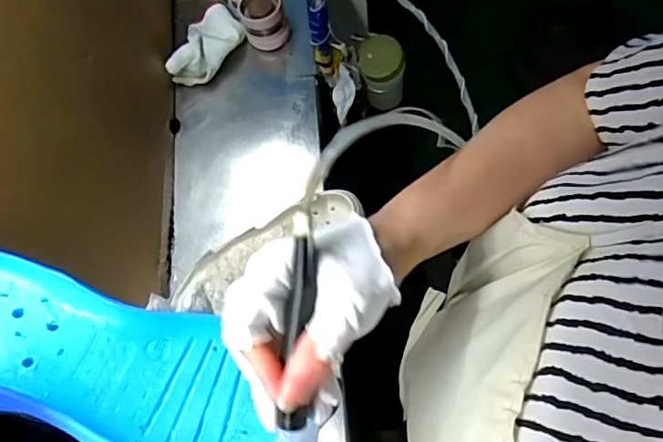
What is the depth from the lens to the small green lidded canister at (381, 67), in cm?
90.2
